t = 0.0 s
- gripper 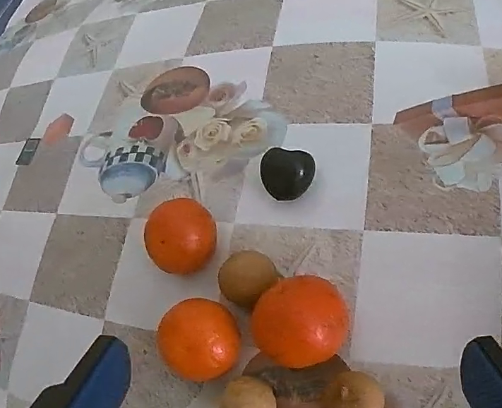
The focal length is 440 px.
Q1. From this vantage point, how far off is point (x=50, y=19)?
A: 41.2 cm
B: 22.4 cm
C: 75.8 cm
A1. A

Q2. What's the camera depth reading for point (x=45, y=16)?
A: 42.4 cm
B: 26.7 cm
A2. A

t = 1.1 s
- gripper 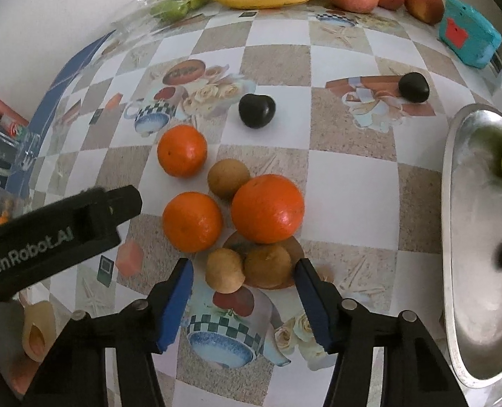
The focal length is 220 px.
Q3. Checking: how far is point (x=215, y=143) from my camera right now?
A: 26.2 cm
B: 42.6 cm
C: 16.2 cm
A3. C

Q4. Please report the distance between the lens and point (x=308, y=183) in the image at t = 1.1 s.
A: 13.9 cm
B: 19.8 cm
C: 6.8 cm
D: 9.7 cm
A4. A

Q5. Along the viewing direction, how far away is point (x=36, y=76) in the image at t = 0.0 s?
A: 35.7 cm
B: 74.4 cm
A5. A

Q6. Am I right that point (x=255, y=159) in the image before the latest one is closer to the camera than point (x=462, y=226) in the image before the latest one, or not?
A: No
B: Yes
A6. A

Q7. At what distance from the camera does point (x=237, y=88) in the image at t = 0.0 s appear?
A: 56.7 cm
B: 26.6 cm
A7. B

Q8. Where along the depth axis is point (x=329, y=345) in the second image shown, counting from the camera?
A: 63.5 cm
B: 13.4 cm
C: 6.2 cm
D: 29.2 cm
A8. C

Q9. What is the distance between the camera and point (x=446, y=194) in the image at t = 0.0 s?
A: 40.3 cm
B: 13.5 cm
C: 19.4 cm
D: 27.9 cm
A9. C

